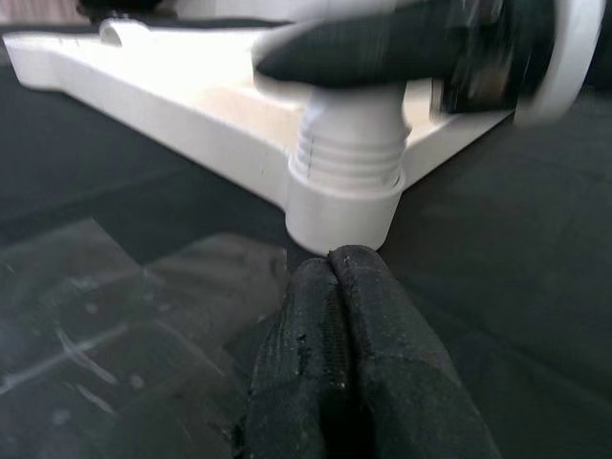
1. Depth estimate for the point at x=196, y=335, please. Give it in meters.
The point at x=196, y=335 sits about 0.128 m away.
2. What's the depth of the point at x=28, y=260 in this frame? Give it in meters.
About 0.147 m.
3. Estimate the distance from the camera to the point at x=369, y=45. Give it in meters.
Roughly 0.114 m from the viewpoint.
4. How far into the scene is the point at x=348, y=378, counting from the camera? Give it in meters.
The depth is 0.059 m.
